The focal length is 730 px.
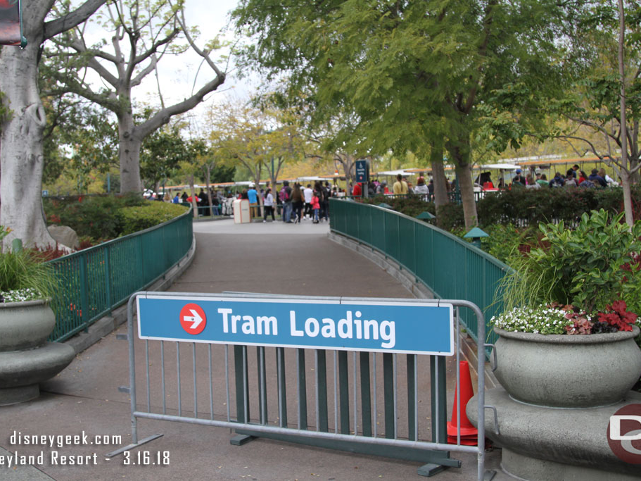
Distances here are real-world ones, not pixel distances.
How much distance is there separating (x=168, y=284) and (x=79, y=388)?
6.82 metres

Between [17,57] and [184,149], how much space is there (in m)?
22.4

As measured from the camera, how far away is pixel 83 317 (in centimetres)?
962

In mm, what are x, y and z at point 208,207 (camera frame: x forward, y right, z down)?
(48836, -7498, -2216)

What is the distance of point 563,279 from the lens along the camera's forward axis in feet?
17.8

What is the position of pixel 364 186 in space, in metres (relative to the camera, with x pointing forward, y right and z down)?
(30.09, 1.80, -2.21)

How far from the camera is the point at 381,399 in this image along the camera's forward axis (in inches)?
279

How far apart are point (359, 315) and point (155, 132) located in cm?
3170

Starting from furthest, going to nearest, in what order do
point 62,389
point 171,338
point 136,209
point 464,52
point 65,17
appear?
point 136,209, point 65,17, point 464,52, point 62,389, point 171,338

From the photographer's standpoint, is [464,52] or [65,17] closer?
[464,52]

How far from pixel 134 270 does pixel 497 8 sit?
774 cm

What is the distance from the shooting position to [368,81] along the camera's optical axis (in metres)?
11.2

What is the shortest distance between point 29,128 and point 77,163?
67.9 ft

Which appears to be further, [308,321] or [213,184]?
[213,184]

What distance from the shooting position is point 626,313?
16.4 feet

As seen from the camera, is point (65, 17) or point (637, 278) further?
point (65, 17)

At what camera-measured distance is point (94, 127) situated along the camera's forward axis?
2869 centimetres

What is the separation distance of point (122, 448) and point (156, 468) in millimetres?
580

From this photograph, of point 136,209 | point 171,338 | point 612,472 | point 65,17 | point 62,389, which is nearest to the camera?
point 612,472

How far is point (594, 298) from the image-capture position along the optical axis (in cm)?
517

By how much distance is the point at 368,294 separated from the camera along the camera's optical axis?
42.5 ft

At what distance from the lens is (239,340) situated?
5723 millimetres

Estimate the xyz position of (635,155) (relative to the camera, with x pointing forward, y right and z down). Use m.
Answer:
(10.93, 4.71, -1.26)
